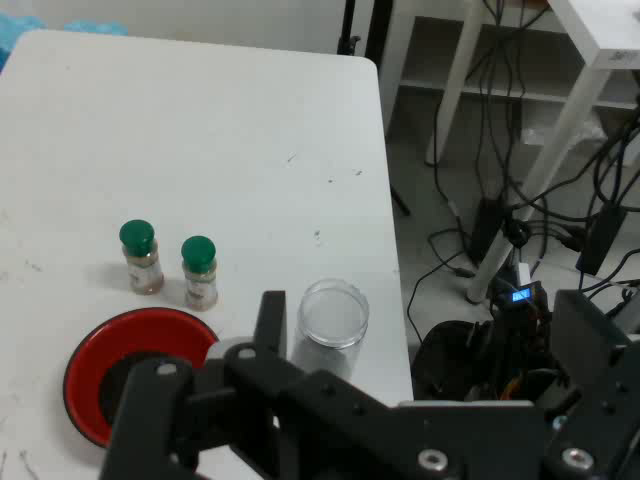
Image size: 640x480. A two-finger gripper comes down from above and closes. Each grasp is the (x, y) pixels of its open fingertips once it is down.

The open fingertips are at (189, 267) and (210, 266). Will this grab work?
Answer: No

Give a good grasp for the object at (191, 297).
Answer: [[172, 267], [225, 262]]

